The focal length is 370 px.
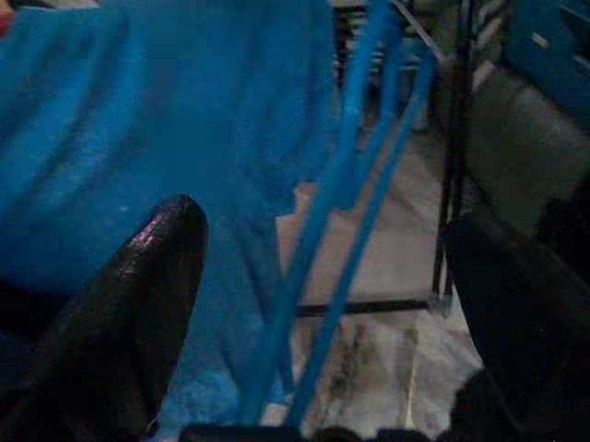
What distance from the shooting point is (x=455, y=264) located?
0.10 metres

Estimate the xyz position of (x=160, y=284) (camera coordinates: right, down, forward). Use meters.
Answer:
(-0.025, 0.013, 0.070)

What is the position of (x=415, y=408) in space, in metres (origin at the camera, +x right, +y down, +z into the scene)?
(0.241, 0.382, 0.741)

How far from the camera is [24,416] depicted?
51mm

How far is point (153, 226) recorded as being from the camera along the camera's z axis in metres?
0.08

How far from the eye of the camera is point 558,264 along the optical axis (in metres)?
0.07

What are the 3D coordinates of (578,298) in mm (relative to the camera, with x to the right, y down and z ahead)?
(48, 14, 63)

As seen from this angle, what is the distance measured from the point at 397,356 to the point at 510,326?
2.671ft

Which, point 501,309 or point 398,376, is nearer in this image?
point 501,309

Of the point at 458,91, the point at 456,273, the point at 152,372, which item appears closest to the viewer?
the point at 152,372

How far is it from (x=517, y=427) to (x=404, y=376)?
2.624 ft

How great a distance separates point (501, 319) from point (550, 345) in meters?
0.01

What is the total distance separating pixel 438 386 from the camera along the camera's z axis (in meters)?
0.77

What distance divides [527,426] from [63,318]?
0.270 ft

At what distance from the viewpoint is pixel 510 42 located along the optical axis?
89.7 cm

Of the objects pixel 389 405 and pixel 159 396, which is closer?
pixel 159 396

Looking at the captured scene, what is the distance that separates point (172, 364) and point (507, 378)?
0.226 ft

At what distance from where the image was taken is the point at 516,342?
72 mm

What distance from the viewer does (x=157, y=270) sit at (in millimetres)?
68

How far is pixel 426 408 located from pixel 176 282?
0.81 metres

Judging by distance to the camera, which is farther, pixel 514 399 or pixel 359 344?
pixel 359 344

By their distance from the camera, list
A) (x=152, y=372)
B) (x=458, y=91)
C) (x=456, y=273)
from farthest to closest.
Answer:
(x=458, y=91) > (x=456, y=273) > (x=152, y=372)

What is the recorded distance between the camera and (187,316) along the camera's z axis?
0.09m
